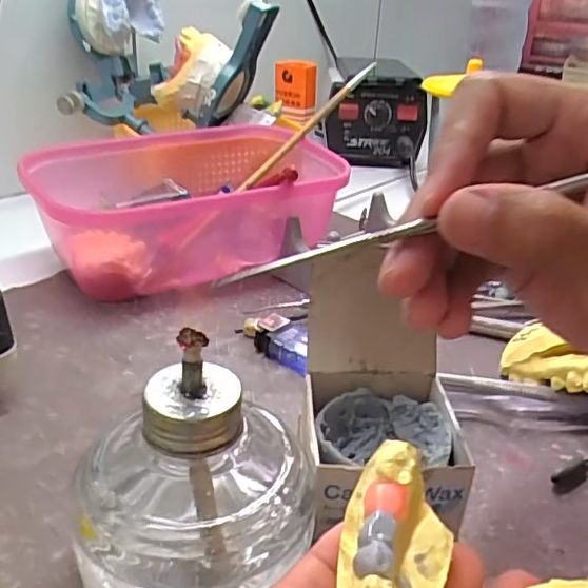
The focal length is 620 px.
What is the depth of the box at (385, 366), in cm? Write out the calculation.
Opposite edges: (313, 262), (457, 536)
Physical size ~ 11.5 cm
Size in the image = sqrt((457 - 313)**2 + (536 - 262)**2) = 310 px
Distance = focal length * physical size / size in the image = 620 * 11.5 / 310 = 23.0 cm
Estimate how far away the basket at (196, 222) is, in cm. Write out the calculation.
Opposite edges: (41, 220), (350, 176)
Physical size ~ 20.6 cm
Size in the image = sqrt((350 - 41)**2 + (220 - 176)**2) = 312 px
Distance = focal length * physical size / size in the image = 620 * 20.6 / 312 = 40.9 cm
